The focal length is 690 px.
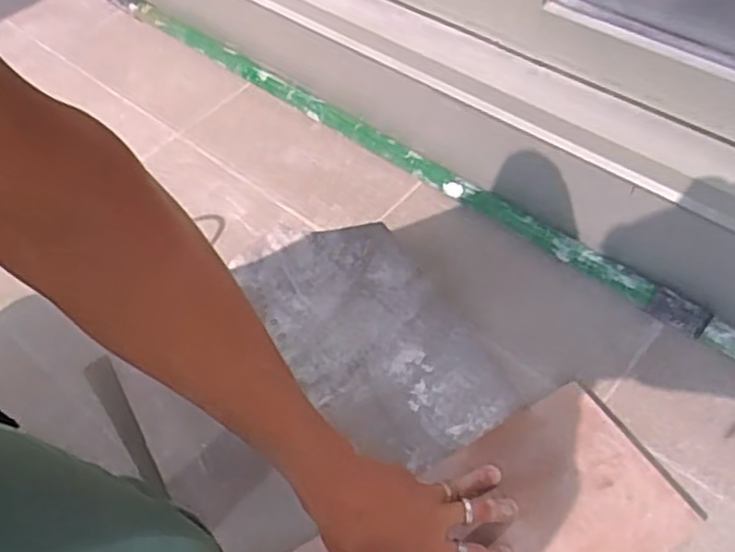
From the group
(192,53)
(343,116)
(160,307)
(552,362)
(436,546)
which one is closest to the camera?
(160,307)

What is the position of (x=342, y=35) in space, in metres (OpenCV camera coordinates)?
(-0.027, -0.257, 0.754)

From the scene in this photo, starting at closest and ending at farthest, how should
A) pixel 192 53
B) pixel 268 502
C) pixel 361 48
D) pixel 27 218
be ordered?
pixel 27 218, pixel 268 502, pixel 361 48, pixel 192 53

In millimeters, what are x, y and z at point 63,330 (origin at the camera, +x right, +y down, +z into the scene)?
(-309, 55, 693)

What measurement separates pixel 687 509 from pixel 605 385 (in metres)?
0.127

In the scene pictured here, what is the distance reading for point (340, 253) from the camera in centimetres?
67.1

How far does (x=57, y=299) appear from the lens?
11.86 inches

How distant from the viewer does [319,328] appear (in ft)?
2.192

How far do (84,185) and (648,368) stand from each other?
52.7cm

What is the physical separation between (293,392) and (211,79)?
0.675 m

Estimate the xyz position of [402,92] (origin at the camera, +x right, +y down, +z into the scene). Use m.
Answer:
(0.038, -0.196, 0.752)

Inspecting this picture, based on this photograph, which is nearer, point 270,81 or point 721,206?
point 721,206

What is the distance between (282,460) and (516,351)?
319mm

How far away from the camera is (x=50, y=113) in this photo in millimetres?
267

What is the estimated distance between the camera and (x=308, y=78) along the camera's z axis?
0.860 metres

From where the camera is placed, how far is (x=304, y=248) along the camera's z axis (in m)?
0.683

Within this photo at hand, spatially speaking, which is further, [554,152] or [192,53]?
[192,53]

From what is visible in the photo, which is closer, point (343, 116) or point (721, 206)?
point (721, 206)

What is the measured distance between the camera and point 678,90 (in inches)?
22.74

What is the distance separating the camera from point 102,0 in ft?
3.491

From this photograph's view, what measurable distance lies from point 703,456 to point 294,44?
0.620m

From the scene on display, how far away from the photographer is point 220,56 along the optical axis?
3.058 ft

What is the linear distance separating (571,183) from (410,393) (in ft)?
0.832
